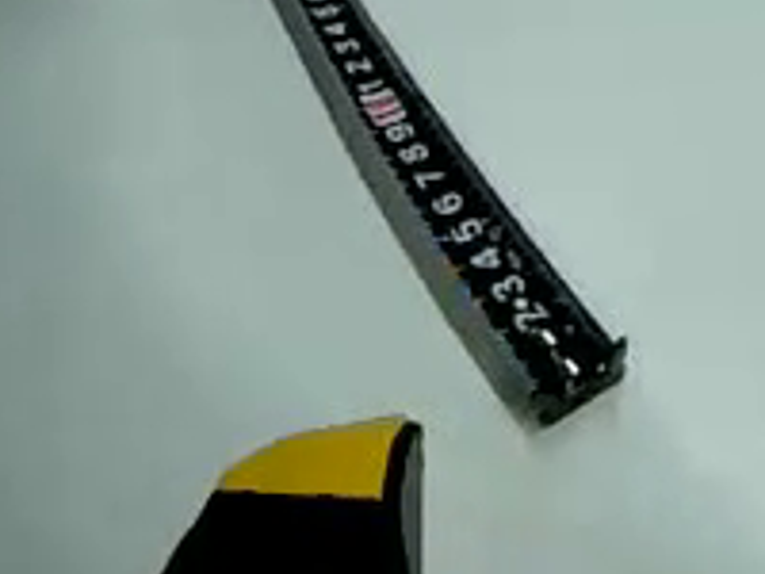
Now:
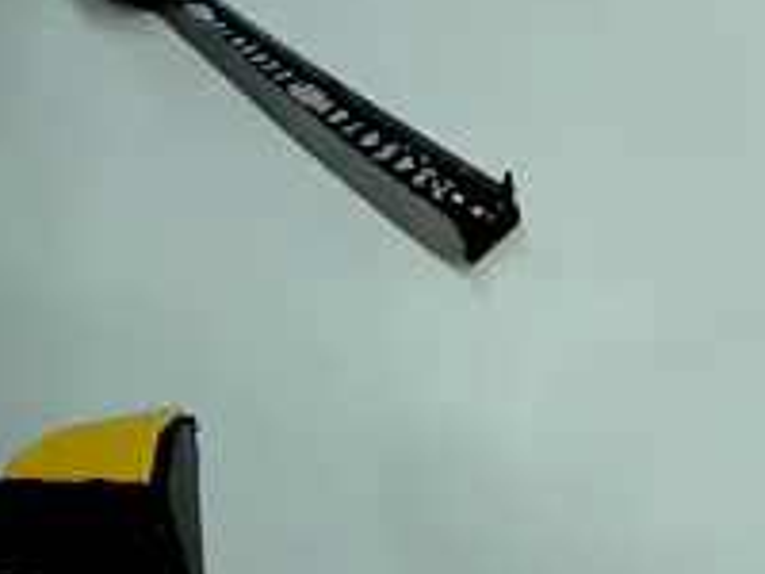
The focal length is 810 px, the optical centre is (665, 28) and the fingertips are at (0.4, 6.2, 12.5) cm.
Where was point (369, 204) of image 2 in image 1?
[420, 278]
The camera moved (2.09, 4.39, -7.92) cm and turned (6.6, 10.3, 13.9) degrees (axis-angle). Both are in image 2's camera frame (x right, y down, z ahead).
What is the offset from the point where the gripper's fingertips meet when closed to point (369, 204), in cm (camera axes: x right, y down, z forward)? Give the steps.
Match in image 1: (420, 278)
Lens distortion: large, but it has little effect on this depth
Corrected for the turn = (420, 278) rotated by (-6.6, -10.3, -13.9) degrees = (324, 484)
Parallax in y = 484 − 204 = 280 px
Pixels from centre = 484 − 28 = 456 px
Depth = (focal length × move down − pixels from centre × move ahead) / parallax = (810 × 4.39 − 456 × (-7.92)) / 280 = (3555.9 − (-3611.52)) / 280 = 7167.42 / 280 = 25.6 cm
Right of the camera ≈ -10.0 cm
Down from the camera ≈ 5.9 cm
Offset = (right, down, depth) − fingertips = (-10.0, 5.9, 25.6) − (0.4, 6.2, 12.5) = (-10.4, -0.3, 13.1) cm
Would the fingertips close on that exact spot? no
